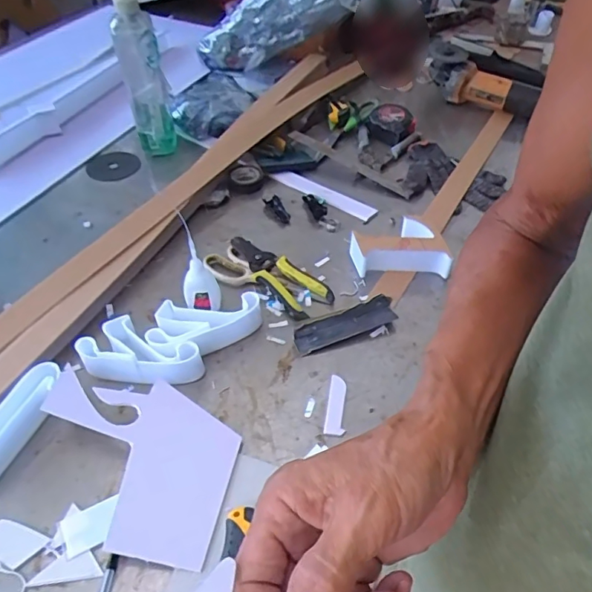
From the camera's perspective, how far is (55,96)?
37.90 inches

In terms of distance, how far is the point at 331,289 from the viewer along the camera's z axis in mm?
719

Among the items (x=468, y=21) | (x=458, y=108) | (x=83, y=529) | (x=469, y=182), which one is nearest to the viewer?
(x=83, y=529)

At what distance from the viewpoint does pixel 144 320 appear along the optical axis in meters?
0.666

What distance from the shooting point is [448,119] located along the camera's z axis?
1049mm

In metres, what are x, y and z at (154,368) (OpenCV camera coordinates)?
(-0.159, 0.082, 0.583)

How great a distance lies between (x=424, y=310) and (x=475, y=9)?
45.35 inches

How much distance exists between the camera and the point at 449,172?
89.9 cm

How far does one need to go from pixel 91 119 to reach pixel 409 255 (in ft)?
2.289

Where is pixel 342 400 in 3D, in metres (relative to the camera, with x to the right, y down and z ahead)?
(0.053, 0.119, 0.574)

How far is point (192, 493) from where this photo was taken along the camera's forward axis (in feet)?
1.630

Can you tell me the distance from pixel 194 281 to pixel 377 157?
0.462 meters

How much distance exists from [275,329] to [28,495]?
315 millimetres

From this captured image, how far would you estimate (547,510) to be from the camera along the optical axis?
0.788 feet

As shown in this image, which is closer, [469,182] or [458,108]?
[469,182]

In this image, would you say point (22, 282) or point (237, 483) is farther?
point (22, 282)

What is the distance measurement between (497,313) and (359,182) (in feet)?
1.993

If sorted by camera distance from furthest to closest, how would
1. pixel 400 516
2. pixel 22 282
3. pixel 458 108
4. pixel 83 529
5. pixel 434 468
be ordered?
pixel 458 108
pixel 22 282
pixel 83 529
pixel 434 468
pixel 400 516

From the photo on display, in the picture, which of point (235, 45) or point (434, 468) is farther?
point (235, 45)

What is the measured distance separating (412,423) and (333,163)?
755mm

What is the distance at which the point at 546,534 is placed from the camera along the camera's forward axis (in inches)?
9.32

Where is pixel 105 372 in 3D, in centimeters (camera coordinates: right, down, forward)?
(-21.8, 8.8, 59.7)

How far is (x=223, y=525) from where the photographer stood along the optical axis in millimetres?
476
